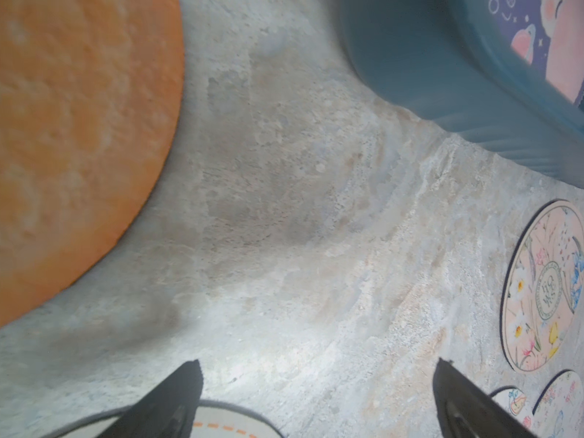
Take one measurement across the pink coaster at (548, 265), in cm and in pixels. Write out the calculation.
Physical span ≈ 17.5 cm
Edge pixels: (525, 372), (562, 200)
Apparent span = sqrt((562 - 525)^2 + (372 - 200)^2) = 176 px
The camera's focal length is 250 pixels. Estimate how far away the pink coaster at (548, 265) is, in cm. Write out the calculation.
Depth = focal length * physical span / apparent span = 250 * 17.5 / 176 = 24.9 cm
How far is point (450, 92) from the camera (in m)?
0.099
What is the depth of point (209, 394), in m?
0.117
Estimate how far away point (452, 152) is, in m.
0.172
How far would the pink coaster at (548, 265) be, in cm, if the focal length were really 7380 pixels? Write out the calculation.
Depth = focal length * physical span / apparent span = 7380 * 17.5 / 176 = 733.8 cm
